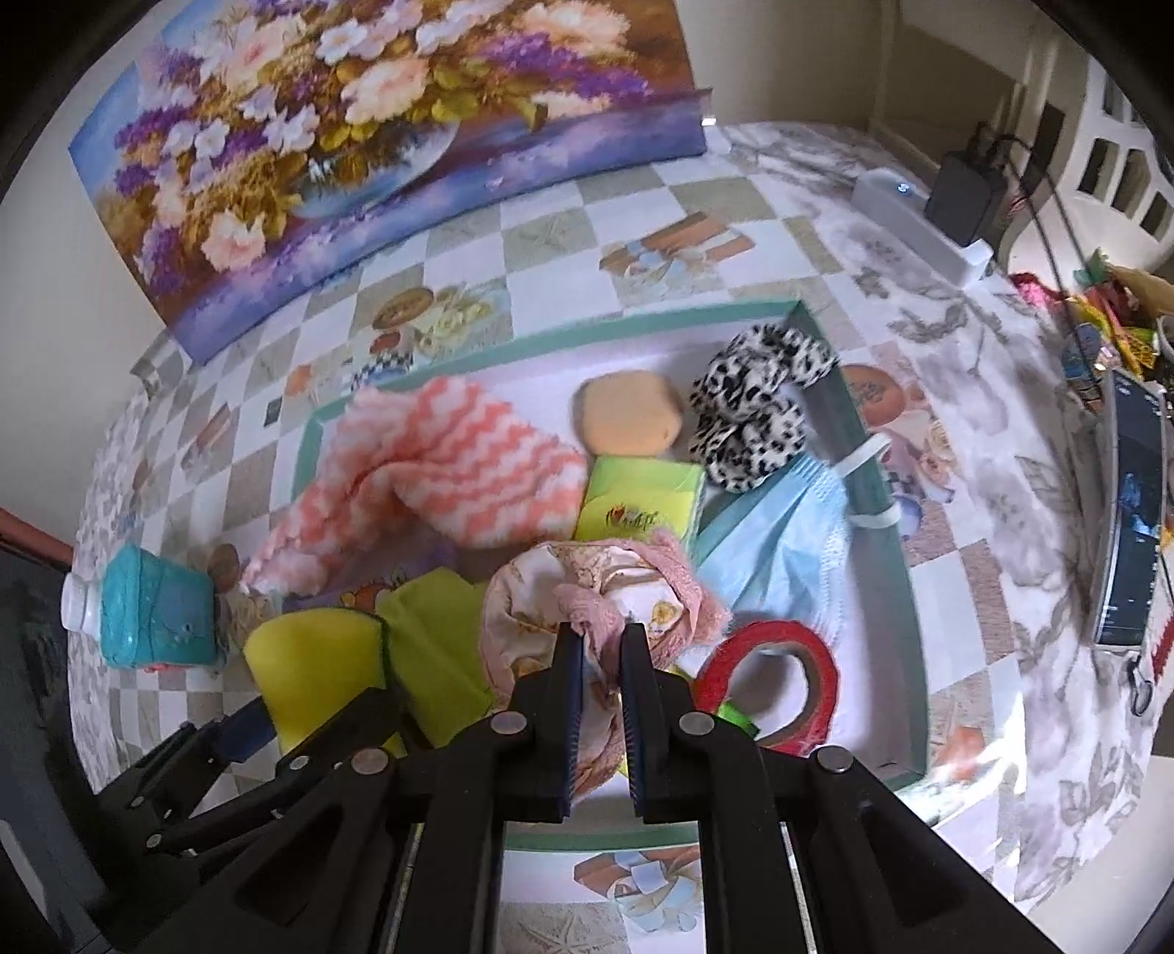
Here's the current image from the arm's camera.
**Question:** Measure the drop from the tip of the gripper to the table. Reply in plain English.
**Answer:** The drop is 0.07 m.

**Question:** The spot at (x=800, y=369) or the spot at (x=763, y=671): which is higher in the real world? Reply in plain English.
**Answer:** The spot at (x=800, y=369) is higher.

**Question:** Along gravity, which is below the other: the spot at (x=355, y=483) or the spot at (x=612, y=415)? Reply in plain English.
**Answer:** The spot at (x=612, y=415) is lower.

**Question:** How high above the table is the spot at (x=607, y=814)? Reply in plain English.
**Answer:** It's 0.00 m up.

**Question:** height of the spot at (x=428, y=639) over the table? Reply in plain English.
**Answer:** It's 0.05 m up.

